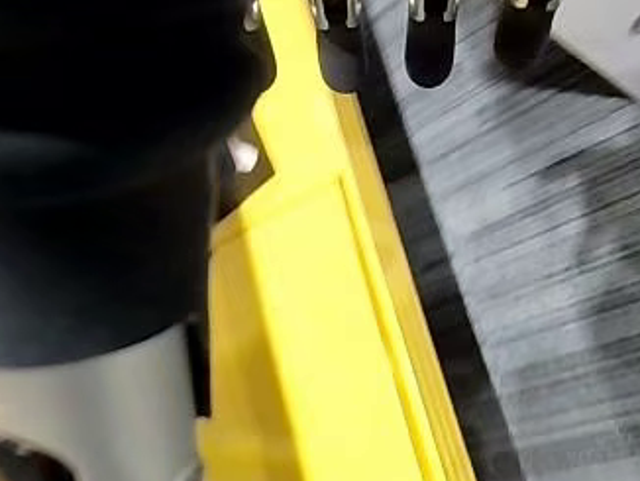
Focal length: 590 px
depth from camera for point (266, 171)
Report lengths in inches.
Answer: 22 inches.
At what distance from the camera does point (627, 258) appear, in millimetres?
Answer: 539 millimetres.
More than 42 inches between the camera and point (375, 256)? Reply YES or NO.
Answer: NO.
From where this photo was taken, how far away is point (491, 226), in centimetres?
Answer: 63 centimetres.
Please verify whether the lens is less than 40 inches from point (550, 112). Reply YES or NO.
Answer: YES.
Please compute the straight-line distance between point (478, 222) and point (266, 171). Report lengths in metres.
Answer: 0.25 metres.
